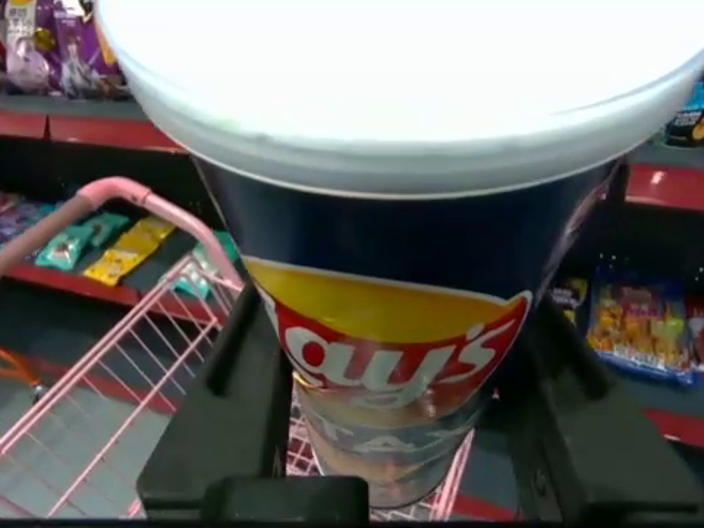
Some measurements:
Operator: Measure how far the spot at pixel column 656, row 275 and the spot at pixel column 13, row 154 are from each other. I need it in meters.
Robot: 1.577 m
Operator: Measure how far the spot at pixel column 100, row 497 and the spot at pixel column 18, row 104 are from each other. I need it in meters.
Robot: 0.919 m
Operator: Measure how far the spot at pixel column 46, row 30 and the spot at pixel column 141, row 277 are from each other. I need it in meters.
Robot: 0.491 m
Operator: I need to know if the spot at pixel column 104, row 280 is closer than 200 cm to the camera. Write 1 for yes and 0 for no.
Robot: 1
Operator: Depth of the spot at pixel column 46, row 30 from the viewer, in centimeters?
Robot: 83.0 cm
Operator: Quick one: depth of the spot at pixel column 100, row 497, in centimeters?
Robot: 116.8 cm
